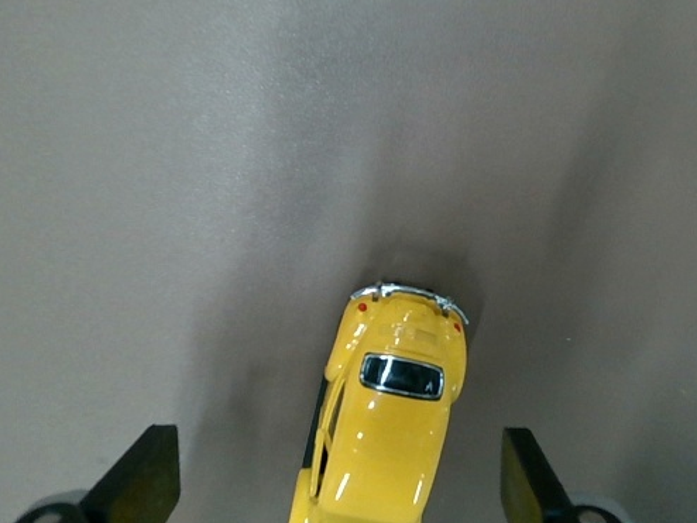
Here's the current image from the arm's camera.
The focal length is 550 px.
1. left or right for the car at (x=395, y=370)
Right.
